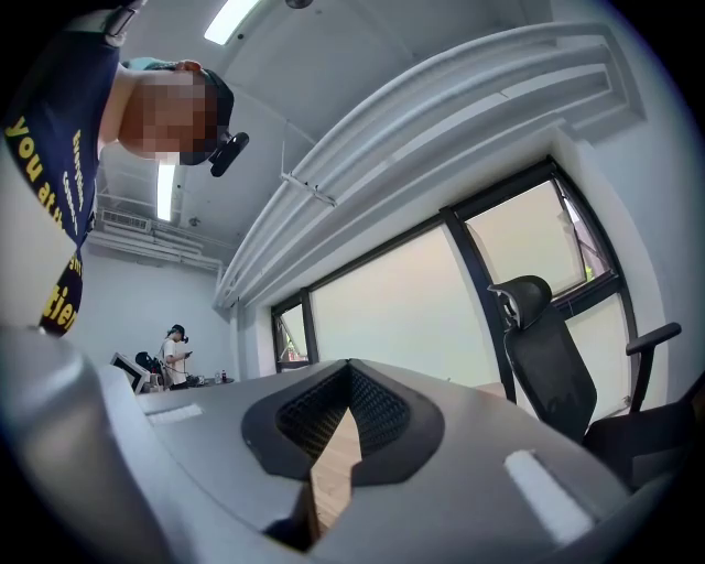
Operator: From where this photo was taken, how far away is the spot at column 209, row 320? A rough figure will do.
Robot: Around 2.4 metres
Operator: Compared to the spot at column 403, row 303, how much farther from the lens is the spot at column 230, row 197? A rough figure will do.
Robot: Around 0.8 metres
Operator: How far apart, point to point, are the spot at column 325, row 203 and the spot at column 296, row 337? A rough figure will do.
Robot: Around 1.8 metres
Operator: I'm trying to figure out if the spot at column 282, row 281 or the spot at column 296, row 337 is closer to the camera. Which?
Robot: The spot at column 282, row 281
